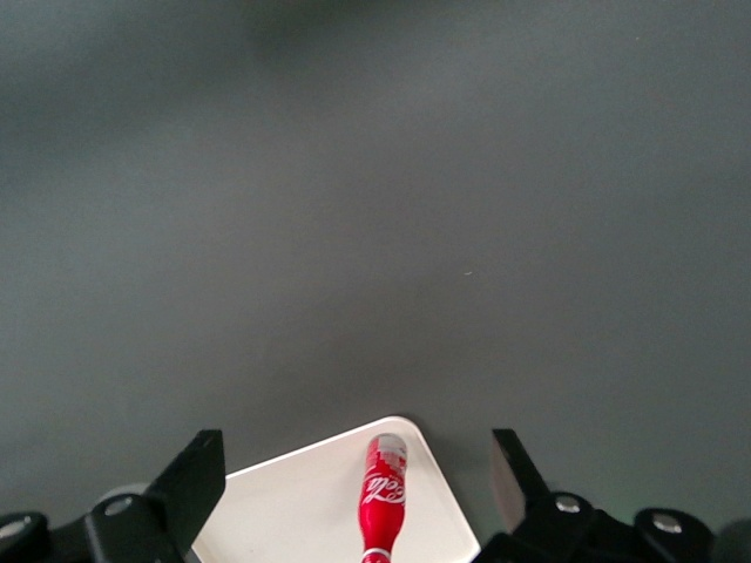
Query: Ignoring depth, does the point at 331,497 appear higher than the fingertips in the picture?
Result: No
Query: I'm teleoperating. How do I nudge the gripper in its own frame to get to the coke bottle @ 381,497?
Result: Right: 0.9 cm, down: 21.8 cm, forward: 30.1 cm
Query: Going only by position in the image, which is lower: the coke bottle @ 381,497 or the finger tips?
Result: The coke bottle @ 381,497
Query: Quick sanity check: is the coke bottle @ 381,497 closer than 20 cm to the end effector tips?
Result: No
